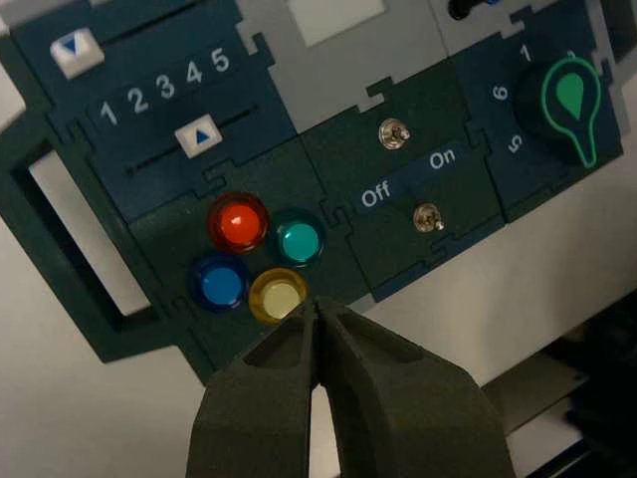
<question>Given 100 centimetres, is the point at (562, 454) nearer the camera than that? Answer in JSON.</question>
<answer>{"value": true}</answer>
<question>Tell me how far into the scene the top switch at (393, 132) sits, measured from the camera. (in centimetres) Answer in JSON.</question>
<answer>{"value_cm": 24.2}</answer>
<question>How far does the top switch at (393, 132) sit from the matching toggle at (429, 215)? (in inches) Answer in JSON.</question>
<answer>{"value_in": 2.1}</answer>
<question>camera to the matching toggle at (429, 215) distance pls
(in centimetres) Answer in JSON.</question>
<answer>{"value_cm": 25.7}</answer>
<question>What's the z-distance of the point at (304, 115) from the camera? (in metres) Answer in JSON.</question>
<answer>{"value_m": 0.227}</answer>
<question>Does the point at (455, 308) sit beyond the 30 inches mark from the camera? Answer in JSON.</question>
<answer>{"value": false}</answer>
